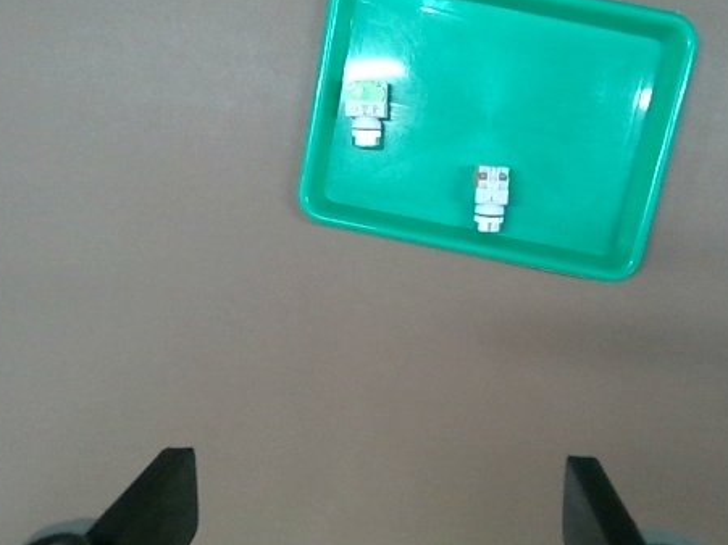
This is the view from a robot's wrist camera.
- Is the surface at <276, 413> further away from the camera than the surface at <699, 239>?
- Yep.
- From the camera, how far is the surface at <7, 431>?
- 0.734m.
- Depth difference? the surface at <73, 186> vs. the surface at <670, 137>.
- 0.106m.
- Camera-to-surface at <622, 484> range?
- 0.658m.
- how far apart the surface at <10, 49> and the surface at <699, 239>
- 0.708m.
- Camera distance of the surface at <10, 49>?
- 0.639m.
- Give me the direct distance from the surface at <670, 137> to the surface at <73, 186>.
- 0.592m.
